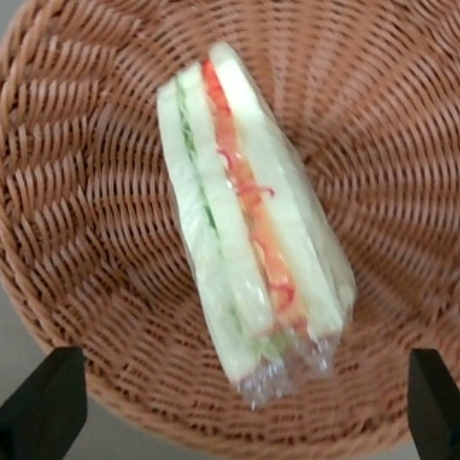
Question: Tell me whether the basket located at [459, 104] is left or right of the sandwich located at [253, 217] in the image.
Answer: Right.

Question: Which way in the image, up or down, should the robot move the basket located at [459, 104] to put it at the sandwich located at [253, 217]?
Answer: Down.

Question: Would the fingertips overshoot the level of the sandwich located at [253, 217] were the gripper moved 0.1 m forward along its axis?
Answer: Yes.

